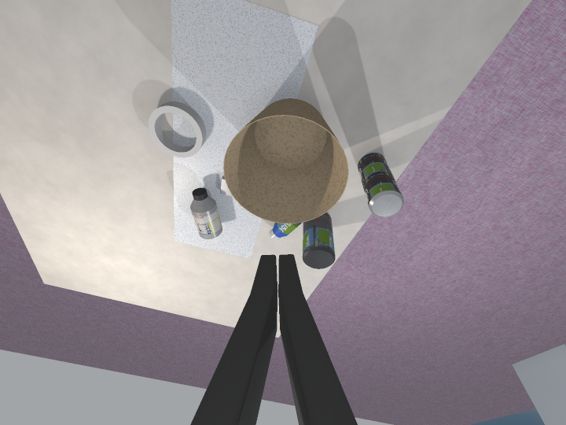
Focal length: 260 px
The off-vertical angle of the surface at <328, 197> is 8°.
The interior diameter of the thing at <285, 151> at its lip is 17.8 centimeters.
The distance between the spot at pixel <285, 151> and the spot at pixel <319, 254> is 21.3 centimeters.
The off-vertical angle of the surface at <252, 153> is 9°.
